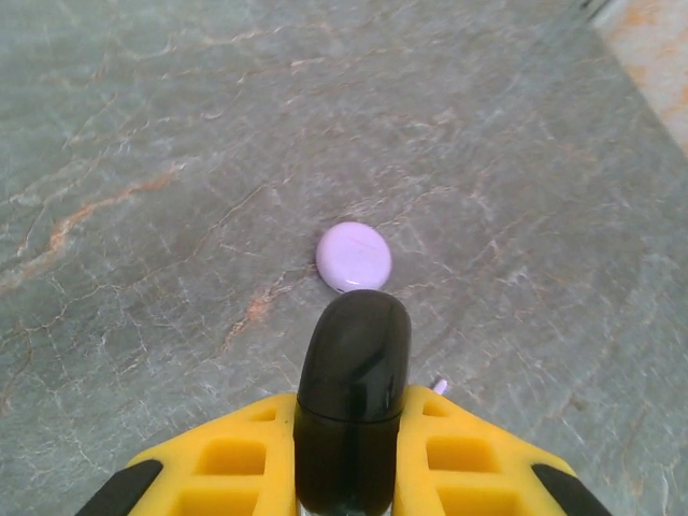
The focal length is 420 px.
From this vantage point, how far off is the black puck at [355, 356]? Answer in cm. Roughly 7.5 centimetres.
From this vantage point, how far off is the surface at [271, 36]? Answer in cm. Roughly 34.8 centimetres.
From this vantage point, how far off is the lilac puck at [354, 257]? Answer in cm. Roughly 26.3 centimetres.
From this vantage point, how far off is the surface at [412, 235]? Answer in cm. Roughly 31.2 centimetres.
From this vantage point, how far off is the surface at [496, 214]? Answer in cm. Roughly 35.2 centimetres.
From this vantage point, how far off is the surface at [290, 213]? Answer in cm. Roughly 28.4 centimetres.
